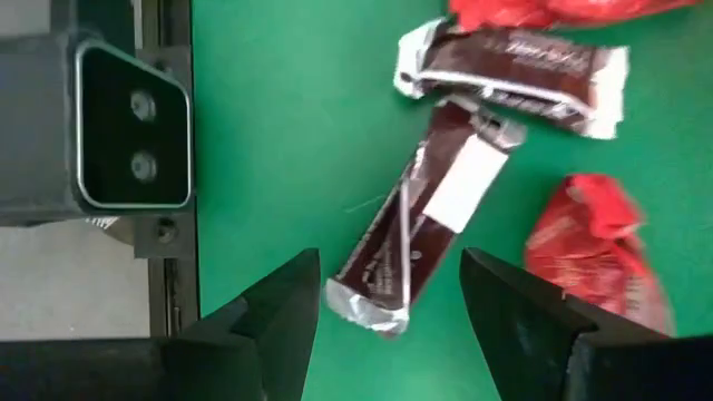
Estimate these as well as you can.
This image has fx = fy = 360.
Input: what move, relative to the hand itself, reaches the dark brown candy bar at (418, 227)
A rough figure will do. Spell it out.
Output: Right by eight millimetres; up by five millimetres; forward by fourteen millimetres
